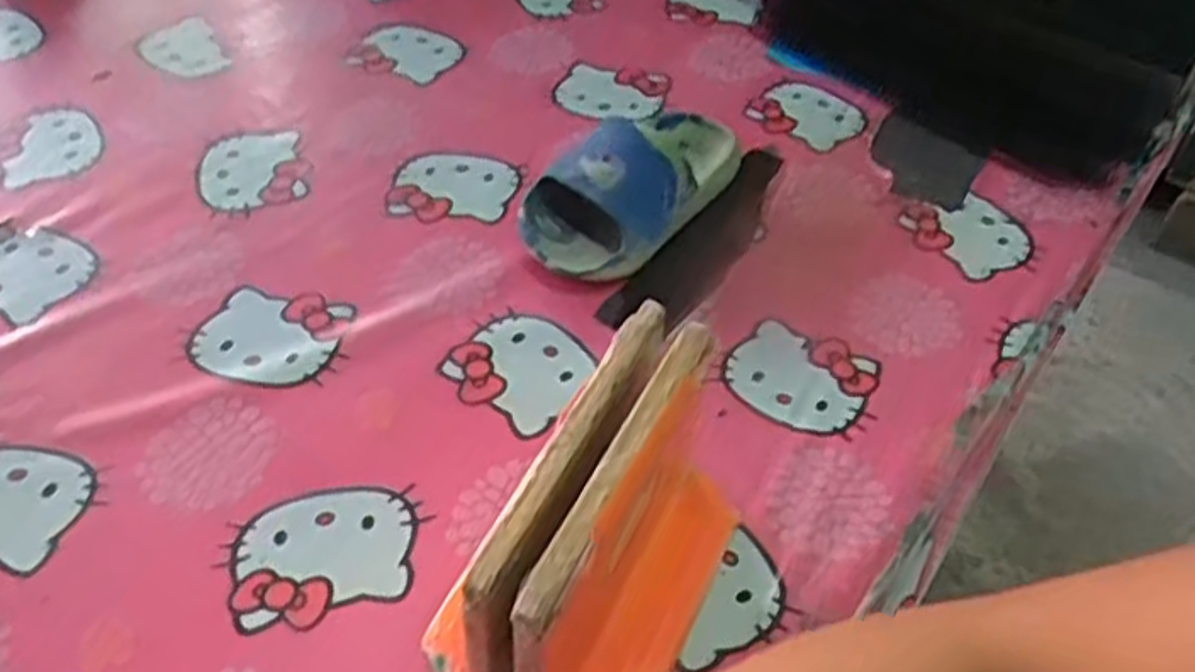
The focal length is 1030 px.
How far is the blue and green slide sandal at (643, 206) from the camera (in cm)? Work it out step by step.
Edges: (545, 267), (704, 117)
Actual span ≈ 13.7 cm
Apparent span = √((704 − 545)² + (267 − 117)²) = 219 px
Depth = focal length × actual span / apparent span = 1030 × 13.7 / 219 = 64.4 cm
